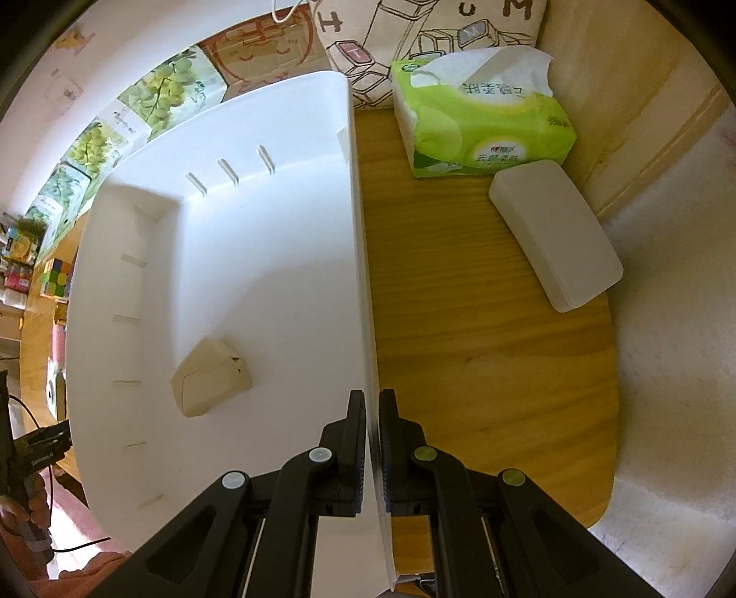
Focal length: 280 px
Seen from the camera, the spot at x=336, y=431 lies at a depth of 8.9cm.
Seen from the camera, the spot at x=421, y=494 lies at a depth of 6.4cm.
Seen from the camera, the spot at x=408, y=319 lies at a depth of 18.9cm.
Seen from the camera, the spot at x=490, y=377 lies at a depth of 17.7cm.
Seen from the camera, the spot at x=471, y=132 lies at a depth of 15.3cm.
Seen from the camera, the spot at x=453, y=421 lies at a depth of 17.6cm.
